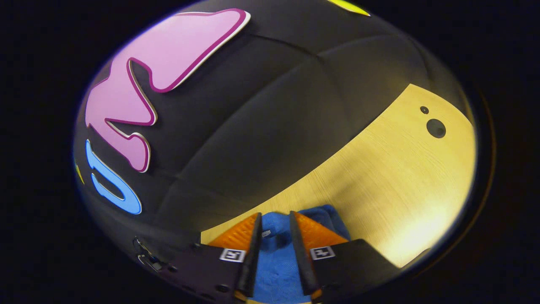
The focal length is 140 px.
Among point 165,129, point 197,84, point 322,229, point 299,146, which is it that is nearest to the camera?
point 322,229

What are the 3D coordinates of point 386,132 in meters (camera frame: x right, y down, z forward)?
(0.263, -0.059, 0.221)

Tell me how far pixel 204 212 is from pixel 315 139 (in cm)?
39.4

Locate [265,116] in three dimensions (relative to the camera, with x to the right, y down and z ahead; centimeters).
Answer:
(-0.8, -6.3, 18.8)

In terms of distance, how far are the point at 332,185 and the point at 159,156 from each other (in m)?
0.35

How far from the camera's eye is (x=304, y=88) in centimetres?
16.8

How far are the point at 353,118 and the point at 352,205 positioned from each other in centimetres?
19.7

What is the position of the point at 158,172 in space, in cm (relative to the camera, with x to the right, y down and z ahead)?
(-23.3, 4.2, 20.6)

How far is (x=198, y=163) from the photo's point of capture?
0.22 m

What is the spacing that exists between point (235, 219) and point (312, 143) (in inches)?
15.82

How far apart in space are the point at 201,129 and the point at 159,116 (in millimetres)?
73

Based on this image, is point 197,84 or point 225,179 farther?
point 225,179

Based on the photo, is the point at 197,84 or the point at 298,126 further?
the point at 298,126

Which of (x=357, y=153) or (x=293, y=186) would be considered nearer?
(x=357, y=153)

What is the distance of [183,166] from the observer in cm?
21.3

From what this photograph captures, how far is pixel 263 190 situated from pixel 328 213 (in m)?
0.17

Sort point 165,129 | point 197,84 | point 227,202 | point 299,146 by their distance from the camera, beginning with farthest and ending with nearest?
point 227,202 > point 299,146 > point 165,129 > point 197,84

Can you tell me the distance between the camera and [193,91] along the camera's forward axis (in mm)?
131

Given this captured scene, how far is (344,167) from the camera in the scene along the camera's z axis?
0.27m

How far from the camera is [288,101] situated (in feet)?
0.58

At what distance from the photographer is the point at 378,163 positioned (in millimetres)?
210

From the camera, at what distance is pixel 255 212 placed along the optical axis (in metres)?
0.38

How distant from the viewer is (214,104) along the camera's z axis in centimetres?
15.4
